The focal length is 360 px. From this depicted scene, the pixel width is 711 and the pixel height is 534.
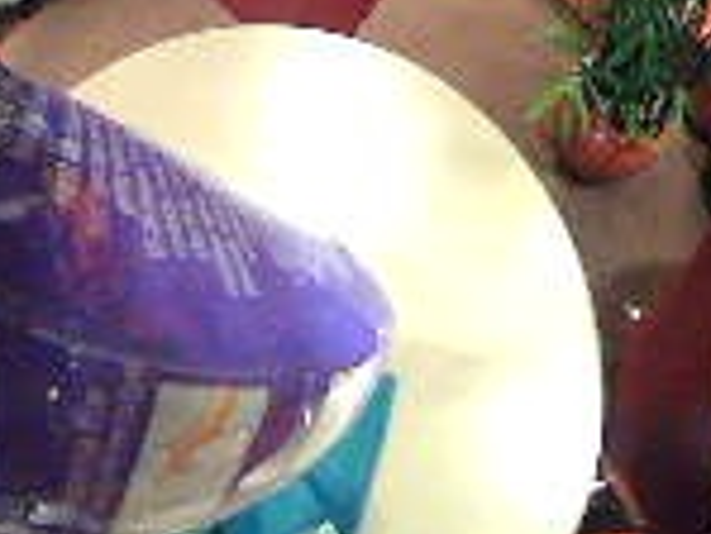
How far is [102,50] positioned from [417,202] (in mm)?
2642

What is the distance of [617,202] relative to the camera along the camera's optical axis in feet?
3.850

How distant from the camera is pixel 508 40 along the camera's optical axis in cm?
151.9

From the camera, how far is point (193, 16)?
175.5 centimetres

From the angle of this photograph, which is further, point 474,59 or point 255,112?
point 474,59

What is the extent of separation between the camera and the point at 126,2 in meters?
2.018

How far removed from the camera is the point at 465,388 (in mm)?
276

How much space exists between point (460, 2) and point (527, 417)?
215.6 centimetres

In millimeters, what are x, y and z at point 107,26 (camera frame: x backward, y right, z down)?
(-1917, -1767, -1779)

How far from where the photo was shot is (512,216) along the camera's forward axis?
32.3 centimetres

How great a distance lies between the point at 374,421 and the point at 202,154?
34.0 centimetres

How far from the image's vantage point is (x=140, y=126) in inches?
16.56

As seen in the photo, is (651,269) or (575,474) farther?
(651,269)

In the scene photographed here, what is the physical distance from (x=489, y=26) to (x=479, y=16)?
95mm

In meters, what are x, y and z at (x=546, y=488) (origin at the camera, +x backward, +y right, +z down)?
(-0.241, 0.157, 0.176)

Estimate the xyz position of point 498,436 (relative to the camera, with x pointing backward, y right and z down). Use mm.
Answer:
(-260, 116, 134)

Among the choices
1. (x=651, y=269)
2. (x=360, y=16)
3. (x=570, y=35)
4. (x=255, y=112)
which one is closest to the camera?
(x=255, y=112)

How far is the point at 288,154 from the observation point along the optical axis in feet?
1.219

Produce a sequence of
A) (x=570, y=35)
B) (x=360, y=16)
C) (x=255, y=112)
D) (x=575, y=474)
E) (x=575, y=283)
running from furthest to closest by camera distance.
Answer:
(x=570, y=35) > (x=360, y=16) > (x=255, y=112) > (x=575, y=283) > (x=575, y=474)

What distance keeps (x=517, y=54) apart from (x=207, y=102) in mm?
1635

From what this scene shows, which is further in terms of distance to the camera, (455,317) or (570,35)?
(570,35)

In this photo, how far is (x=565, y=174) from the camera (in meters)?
1.232

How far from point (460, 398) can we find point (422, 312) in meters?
0.077
